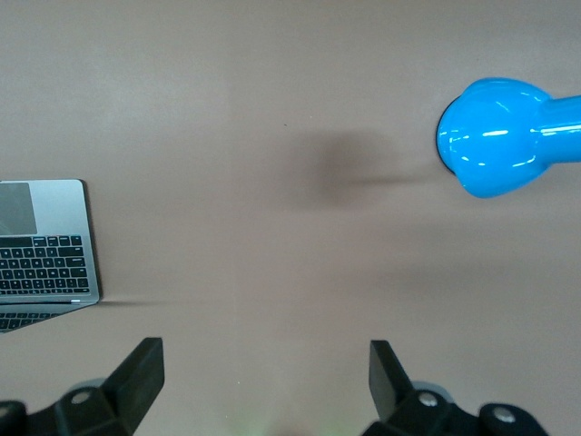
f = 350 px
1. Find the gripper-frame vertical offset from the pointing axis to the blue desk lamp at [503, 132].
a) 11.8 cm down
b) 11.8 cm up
b)
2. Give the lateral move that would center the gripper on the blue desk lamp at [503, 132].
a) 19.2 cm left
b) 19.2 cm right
b)
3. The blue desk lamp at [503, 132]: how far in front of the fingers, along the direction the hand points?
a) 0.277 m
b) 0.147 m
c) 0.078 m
b)
